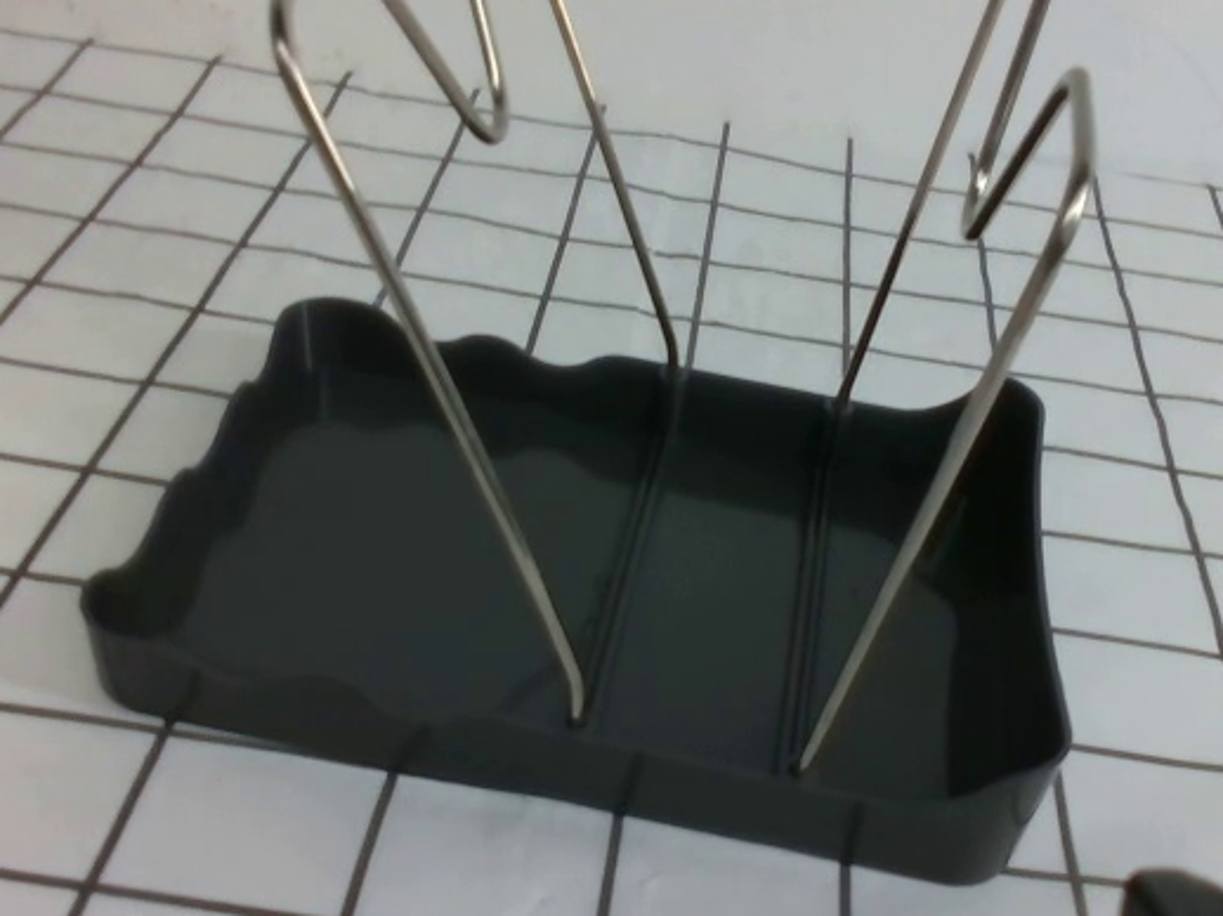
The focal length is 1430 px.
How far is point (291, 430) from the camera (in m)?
0.408
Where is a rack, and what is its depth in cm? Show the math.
Location: (471, 560)
Edge pixels: (233, 403), (1038, 438)
Size in pixels = √((1038 − 233)² + (438 − 403)²) = 806 px
Physical size ≈ 22.9 cm
Depth = focal length × physical size ÷ size in pixels = 1430 × 22.9 ÷ 806 = 40.6 cm
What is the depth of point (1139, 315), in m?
0.530
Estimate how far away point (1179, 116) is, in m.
0.595
